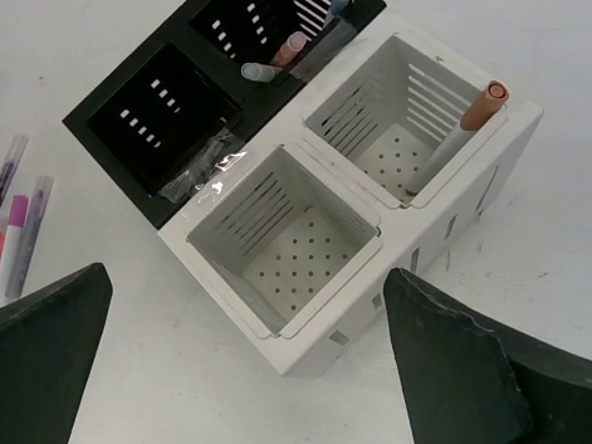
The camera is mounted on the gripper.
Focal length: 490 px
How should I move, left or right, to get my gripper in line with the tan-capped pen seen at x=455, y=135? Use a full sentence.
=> In the photo, the tan-capped pen seen at x=455, y=135 is found to the right of the gripper.
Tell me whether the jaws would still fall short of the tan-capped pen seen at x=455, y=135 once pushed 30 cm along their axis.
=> No.
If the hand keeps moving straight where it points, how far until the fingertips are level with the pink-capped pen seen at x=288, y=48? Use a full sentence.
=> For the fingertips to be even with the pink-capped pen seen at x=288, y=48, the arm must advance 179 mm.
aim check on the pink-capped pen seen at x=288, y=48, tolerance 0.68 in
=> No.
